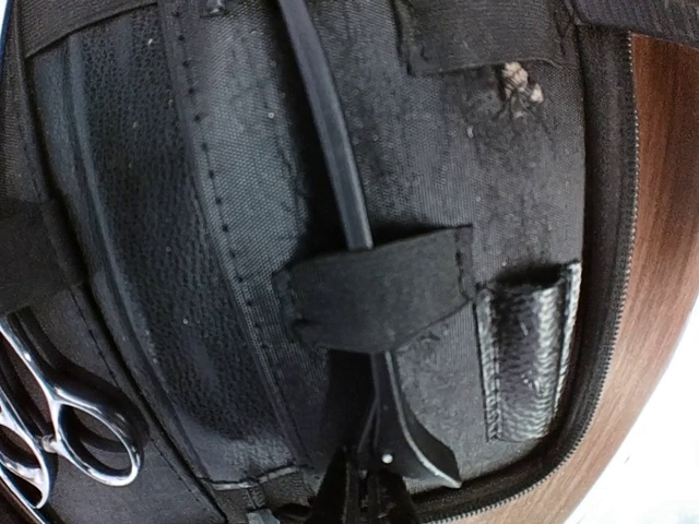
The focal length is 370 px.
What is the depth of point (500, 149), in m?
0.071
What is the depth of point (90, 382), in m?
0.069
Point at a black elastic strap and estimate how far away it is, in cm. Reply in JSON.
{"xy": [39, 259], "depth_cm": 5.6}
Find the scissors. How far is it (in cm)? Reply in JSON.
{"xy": [69, 439], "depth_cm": 6.9}
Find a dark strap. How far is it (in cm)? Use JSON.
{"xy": [363, 300], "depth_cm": 6.4}
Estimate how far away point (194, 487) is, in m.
0.086
